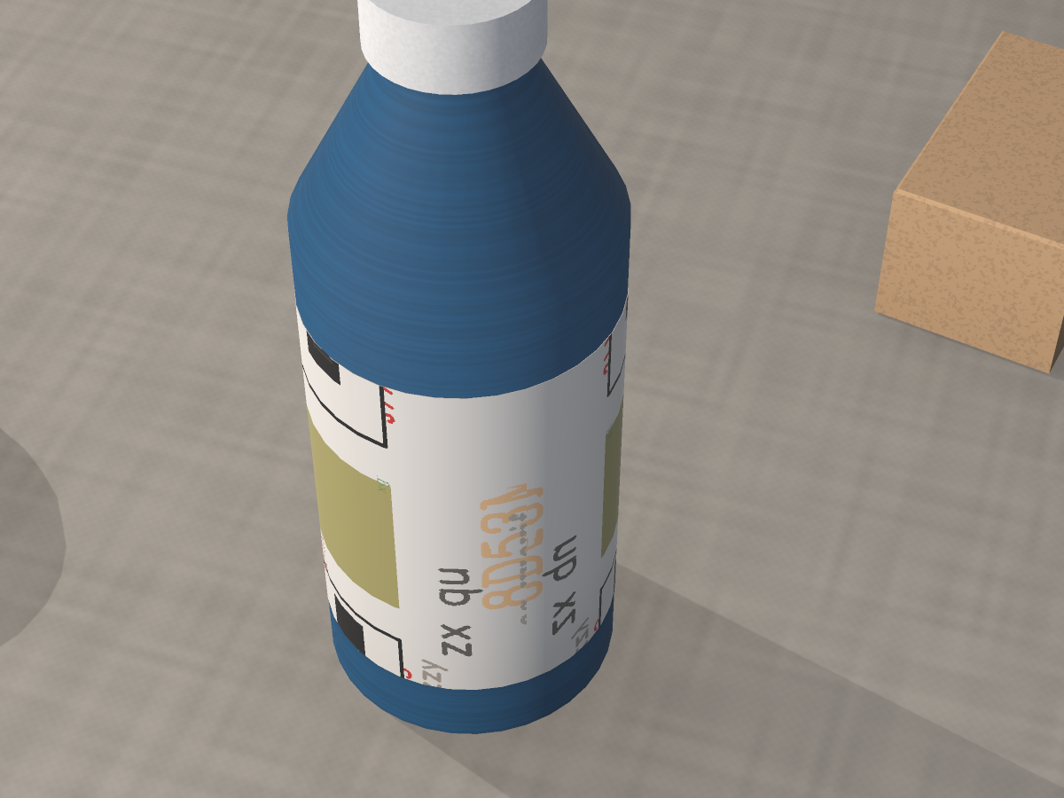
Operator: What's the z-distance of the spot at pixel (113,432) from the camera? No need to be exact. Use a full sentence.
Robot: The spot at pixel (113,432) has a depth from the camera of 19 inches.
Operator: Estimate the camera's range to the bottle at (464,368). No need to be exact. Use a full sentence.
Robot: The camera depth at the bottle at (464,368) is 14 inches.
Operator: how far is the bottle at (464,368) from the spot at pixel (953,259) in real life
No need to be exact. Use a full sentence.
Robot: A string stretched from the spot at pixel (953,259) to the bottle at (464,368) would measure 7 inches.
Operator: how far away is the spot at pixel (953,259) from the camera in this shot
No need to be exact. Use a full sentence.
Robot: The range from the camera to the spot at pixel (953,259) is 19 inches.
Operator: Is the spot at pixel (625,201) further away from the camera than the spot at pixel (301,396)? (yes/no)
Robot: no
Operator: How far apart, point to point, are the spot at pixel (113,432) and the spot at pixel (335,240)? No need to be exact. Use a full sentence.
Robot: As the crow flies, the spot at pixel (113,432) to the spot at pixel (335,240) is 6 inches.
